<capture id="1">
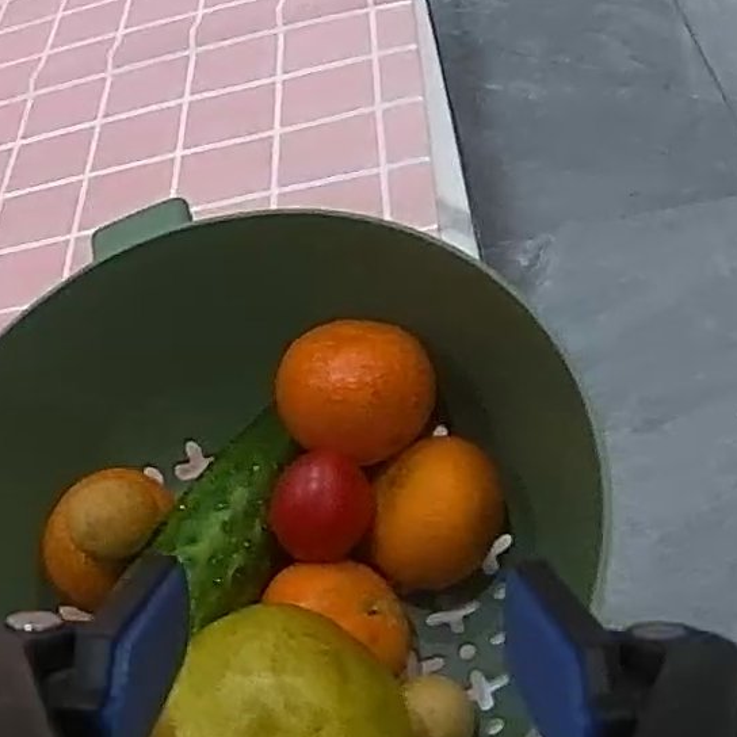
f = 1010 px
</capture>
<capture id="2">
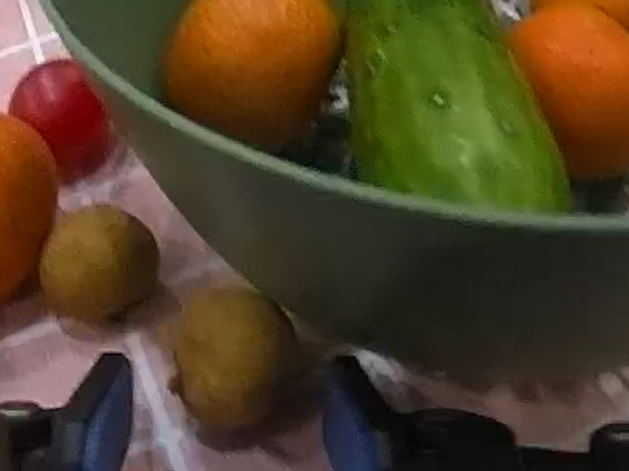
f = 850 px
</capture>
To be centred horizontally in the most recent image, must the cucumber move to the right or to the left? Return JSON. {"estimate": "left"}
